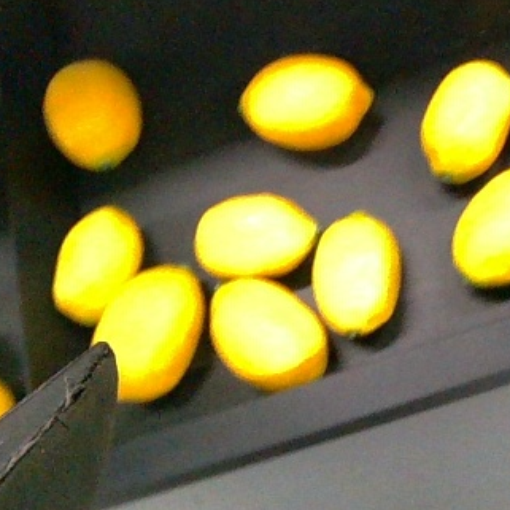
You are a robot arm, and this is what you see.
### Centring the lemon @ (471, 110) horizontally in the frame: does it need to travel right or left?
Left

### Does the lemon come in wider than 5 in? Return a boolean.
False

